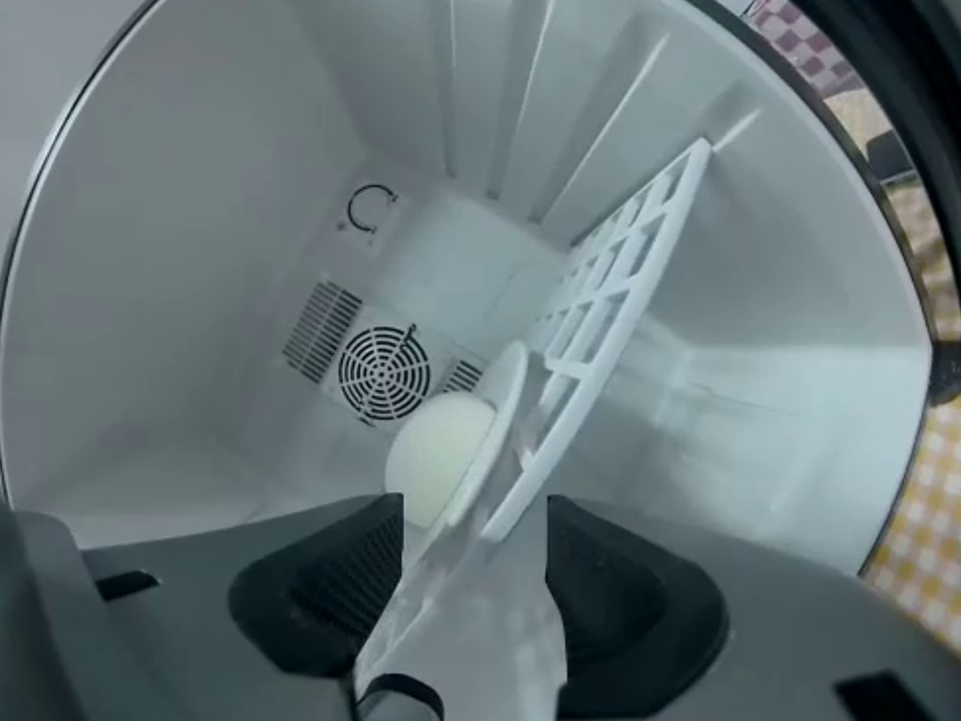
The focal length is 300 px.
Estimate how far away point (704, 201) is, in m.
0.112
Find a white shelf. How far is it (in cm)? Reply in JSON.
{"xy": [633, 255], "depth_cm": 10.9}
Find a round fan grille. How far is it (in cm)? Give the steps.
Location: (381, 367)
Endpoints: (339, 384), (429, 361)
Span in pixels = √((429 − 339)² + (384 − 361)²) = 93 px
Actual span ≈ 8.3 cm
Depth = focal length × actual span ÷ span in pixels = 300 × 8.3 ÷ 93 = 26.8 cm
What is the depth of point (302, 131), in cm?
17.0
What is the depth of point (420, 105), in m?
0.156
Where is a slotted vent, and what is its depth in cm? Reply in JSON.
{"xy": [318, 329], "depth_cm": 25.5}
